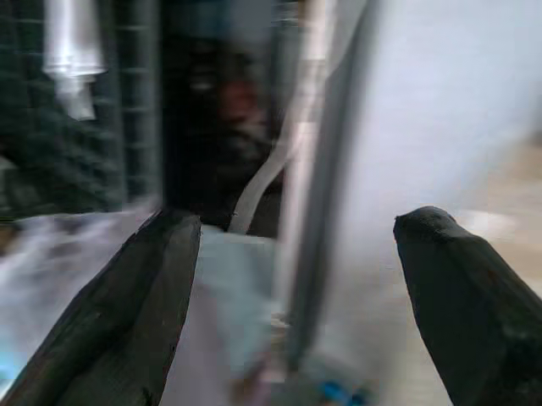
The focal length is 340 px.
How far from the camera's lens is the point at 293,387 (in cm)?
86.1

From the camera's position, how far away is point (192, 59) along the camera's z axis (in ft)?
2.855

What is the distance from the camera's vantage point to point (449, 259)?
0.072m

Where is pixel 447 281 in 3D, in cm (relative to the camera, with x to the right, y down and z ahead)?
(3.8, 1.8, 7.3)

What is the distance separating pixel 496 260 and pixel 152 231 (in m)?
0.073

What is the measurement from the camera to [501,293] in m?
0.062

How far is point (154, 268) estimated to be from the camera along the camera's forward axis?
2.64 inches

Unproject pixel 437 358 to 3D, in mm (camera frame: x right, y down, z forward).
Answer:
(39, 37, 80)

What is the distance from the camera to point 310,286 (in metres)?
0.829

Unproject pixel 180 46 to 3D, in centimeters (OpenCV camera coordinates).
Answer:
(-22.5, -38.6, 85.5)

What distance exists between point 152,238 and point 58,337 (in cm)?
2.5

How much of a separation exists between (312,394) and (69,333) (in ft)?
2.994

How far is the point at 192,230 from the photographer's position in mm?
94

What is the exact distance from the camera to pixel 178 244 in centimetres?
7.9

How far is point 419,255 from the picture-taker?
88mm
